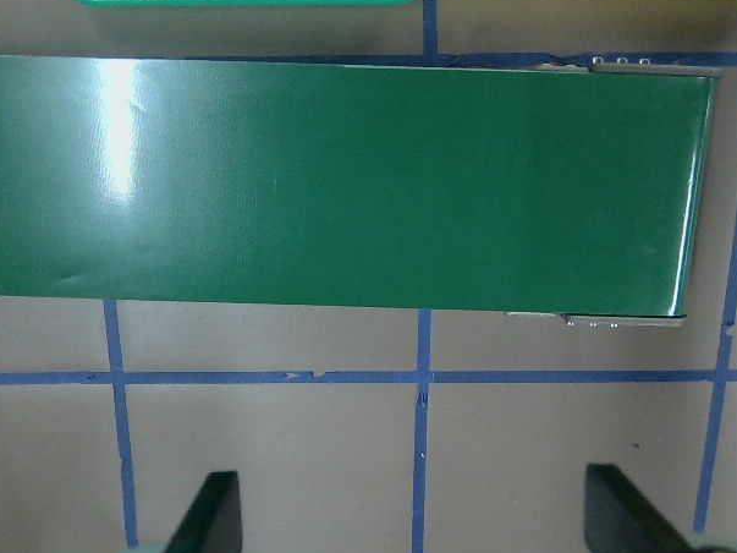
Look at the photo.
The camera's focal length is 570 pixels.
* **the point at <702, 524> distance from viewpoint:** 48 cm
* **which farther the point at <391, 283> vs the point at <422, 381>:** The point at <422, 381>
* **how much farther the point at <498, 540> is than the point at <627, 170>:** 14 cm
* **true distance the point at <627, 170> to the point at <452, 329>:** 17 cm
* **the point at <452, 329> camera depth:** 45 cm
